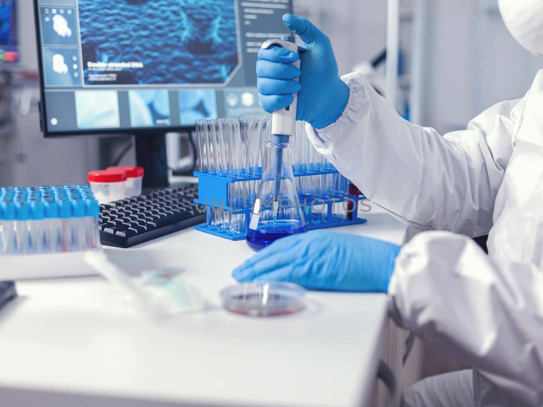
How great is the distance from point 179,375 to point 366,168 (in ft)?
2.23

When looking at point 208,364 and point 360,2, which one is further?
point 360,2

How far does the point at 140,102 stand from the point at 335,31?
3050 millimetres

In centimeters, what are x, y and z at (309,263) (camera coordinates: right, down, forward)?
(5, 8, 73)

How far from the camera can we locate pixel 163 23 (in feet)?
4.54

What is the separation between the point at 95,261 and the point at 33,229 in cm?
16

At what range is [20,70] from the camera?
396cm

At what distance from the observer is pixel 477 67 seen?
364 centimetres

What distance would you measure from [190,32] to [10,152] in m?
2.97

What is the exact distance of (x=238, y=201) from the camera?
1.04m

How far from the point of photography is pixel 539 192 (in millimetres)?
849

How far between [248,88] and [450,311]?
997 millimetres

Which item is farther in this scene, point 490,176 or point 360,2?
point 360,2

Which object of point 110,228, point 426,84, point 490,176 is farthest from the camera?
point 426,84

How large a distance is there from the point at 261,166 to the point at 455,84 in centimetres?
299

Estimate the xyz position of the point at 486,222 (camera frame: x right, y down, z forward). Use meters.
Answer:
(0.46, 0.04, 1.17)

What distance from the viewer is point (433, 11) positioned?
3.64 meters

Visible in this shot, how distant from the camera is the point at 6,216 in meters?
0.74

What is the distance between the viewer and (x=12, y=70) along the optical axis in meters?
3.85

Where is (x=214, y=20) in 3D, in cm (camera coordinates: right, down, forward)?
(-15, -47, 144)

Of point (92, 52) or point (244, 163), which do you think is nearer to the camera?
point (244, 163)

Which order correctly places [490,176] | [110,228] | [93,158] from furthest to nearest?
[93,158]
[490,176]
[110,228]

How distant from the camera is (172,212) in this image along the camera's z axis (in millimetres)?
1104
